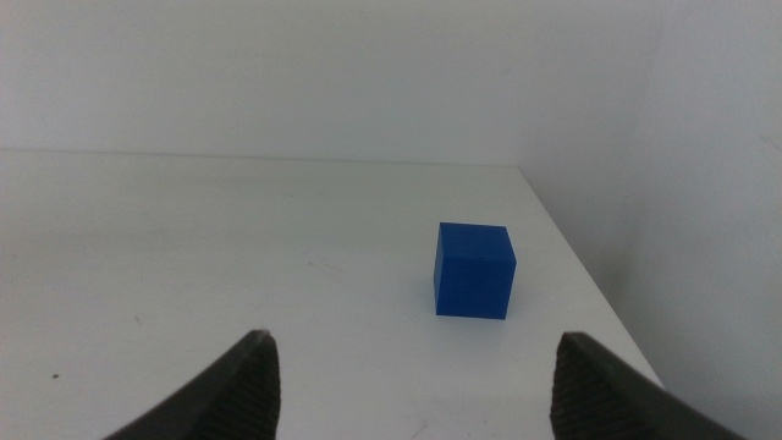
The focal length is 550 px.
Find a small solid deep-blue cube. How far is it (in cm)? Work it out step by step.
Pixel: (472, 269)
Edges: (472, 316), (478, 225)
Size in the image = √((478 − 472)² + (316 − 225)²) = 91 px
Real size ≈ 6.7 cm
Distance from the camera = focal length × real size / size in the image = 550 × 6.7 / 91 = 40.5 cm
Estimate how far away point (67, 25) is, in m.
0.564
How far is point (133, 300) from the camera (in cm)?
39.0
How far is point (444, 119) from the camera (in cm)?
62.8
